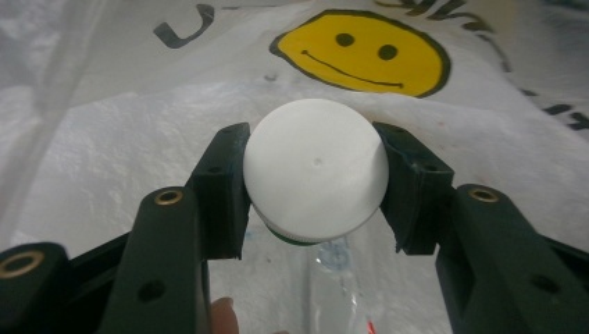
open gripper how much for the round white cap? Answer: 0.037 meters
What's the depth of the round white cap in this frame? Answer: 0.076 meters
